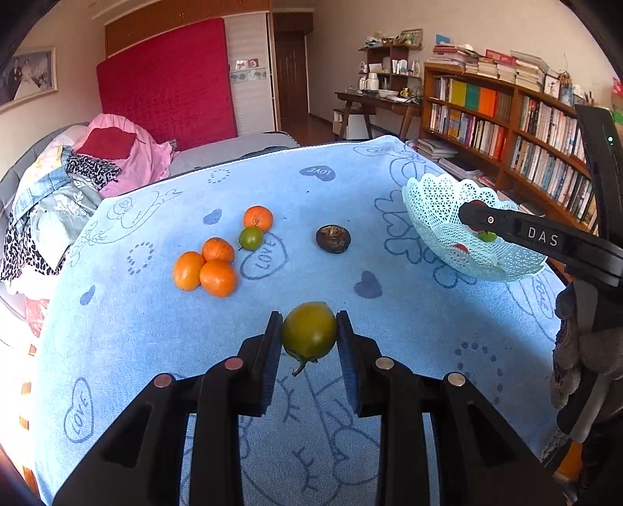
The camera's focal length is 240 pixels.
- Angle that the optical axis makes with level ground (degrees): 45 degrees
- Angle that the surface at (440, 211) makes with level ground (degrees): 33 degrees
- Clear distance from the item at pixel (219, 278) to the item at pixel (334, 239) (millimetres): 103 mm
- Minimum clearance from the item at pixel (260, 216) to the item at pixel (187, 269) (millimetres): 74 mm
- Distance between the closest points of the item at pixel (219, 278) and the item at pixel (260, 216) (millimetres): 74 mm
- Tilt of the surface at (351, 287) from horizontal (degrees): 0 degrees
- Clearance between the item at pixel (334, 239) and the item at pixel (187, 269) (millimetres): 133 mm
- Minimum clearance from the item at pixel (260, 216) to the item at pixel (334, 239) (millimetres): 61 mm
